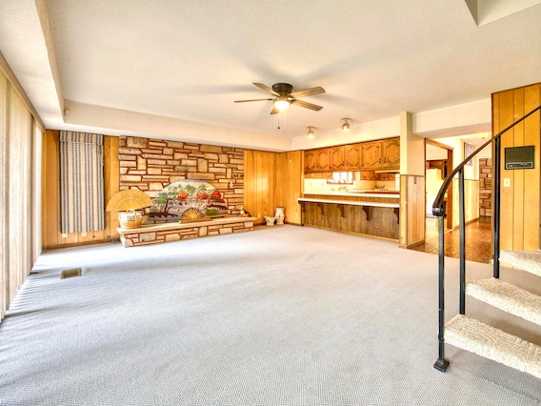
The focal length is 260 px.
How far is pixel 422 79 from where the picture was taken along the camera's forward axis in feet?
11.2

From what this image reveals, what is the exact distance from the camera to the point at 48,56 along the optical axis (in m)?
2.38

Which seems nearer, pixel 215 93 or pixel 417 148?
pixel 215 93

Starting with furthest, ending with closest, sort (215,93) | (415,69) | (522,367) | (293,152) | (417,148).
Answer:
(293,152) → (417,148) → (215,93) → (415,69) → (522,367)

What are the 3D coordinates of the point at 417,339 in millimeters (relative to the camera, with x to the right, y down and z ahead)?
(1145, 1059, 1978)

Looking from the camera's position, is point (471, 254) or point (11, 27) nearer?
point (11, 27)

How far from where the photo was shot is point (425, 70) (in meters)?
3.13

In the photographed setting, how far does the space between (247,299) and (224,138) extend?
4.58m

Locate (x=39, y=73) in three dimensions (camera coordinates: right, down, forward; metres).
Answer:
(-2.28, -1.28, 2.73)

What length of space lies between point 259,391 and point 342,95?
3977mm

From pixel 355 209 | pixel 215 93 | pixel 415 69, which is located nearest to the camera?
pixel 415 69

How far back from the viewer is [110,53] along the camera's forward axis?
2953mm

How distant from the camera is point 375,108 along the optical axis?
4730 millimetres

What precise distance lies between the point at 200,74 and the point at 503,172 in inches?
181

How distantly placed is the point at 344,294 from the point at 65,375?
238cm

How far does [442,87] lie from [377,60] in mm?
1470

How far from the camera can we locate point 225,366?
1753mm

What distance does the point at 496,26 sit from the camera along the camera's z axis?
2227 millimetres

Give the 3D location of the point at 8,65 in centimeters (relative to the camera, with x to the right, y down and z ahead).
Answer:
(-237, -125, 252)

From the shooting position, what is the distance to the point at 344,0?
6.54 ft

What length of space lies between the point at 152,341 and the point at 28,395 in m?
0.69

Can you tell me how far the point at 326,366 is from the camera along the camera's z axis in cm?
172
